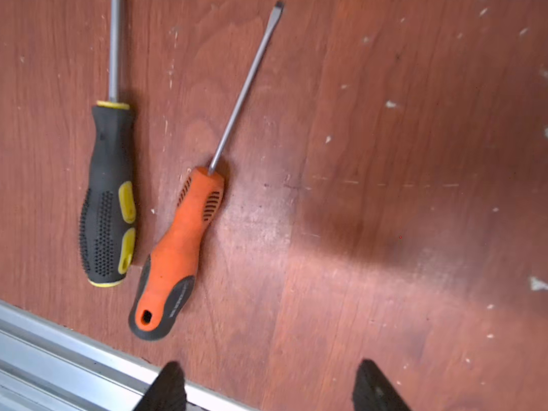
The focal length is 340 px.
Forward distance along the gripper's axis, fingertips to the screwdriver located at (168, 276)? Round it. Answer in a sentence.

Only counting the approach direction, the screwdriver located at (168, 276) is forward of the fingertip plane by 6 cm.

Which direction, left or right, aligns the end effector with the screwdriver located at (168, 276)? Answer in a sentence.

Relative to the end effector, the screwdriver located at (168, 276) falls on the left.

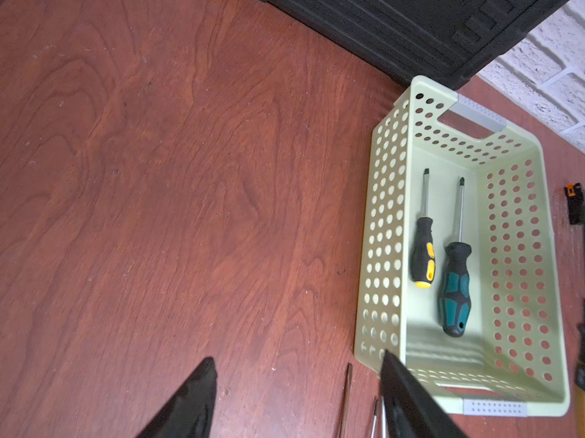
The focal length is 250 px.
Forward distance along the gripper's axis, fingertips to the screwdriver located at (422, 264)? Round it. Answer in a sentence.

Only counting the approach direction, the screwdriver located at (422, 264) is forward of the fingertip plane by 18 cm.

Which direction, left or right, aligns the end effector with the screwdriver located at (422, 264)? Answer in a sentence.

Relative to the end effector, the screwdriver located at (422, 264) falls on the right.

